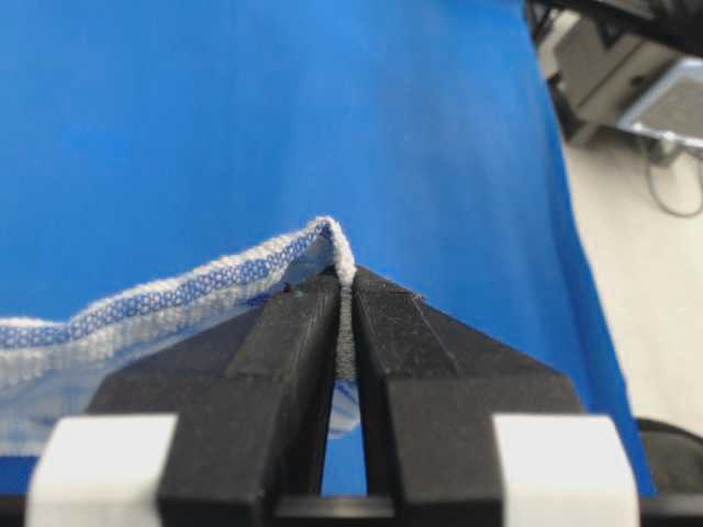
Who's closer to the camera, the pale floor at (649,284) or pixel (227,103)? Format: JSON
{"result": "pixel (227,103)"}
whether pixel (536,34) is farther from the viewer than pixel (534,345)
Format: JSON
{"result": true}
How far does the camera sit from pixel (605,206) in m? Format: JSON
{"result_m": 1.648}
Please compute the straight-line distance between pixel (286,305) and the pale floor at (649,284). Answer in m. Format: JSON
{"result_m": 1.603}
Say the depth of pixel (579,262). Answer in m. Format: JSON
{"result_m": 0.378}
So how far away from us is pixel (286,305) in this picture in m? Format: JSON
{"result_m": 0.125}
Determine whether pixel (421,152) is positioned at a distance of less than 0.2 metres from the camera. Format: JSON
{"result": false}
